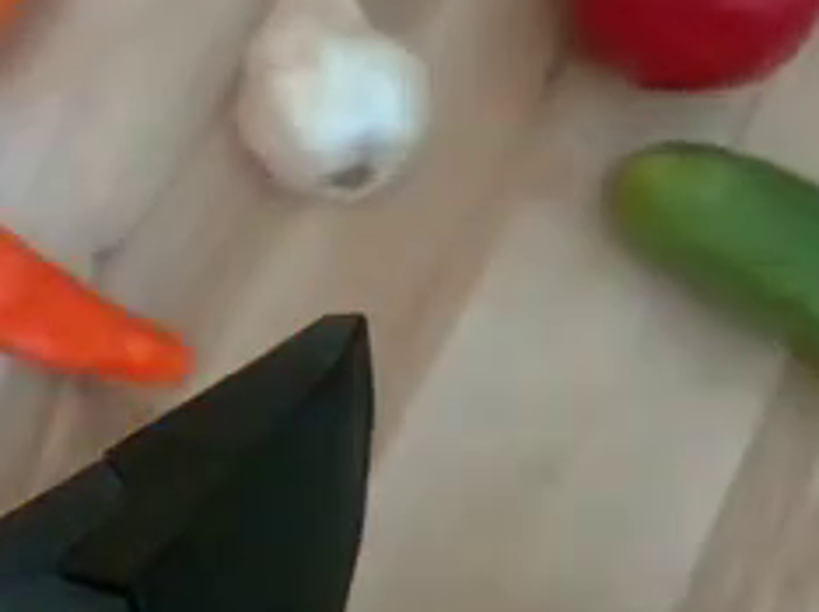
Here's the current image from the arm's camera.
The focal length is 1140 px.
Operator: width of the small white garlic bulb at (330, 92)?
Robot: roughly 4.2 cm
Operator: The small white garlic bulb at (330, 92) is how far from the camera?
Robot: roughly 24.6 cm
